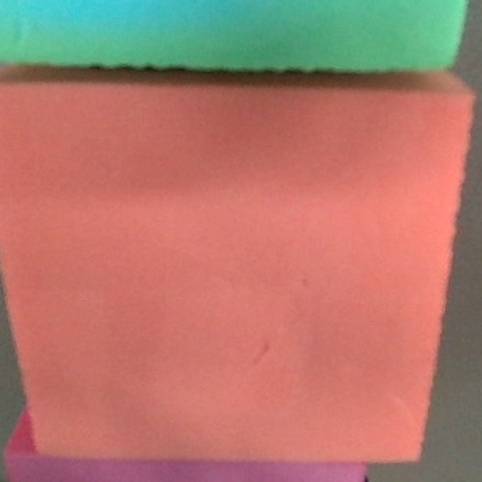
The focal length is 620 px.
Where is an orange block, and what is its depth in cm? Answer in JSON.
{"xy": [224, 243], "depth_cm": 7.7}
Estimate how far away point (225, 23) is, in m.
0.067
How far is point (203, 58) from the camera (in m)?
0.069
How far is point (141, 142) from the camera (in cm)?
7.2
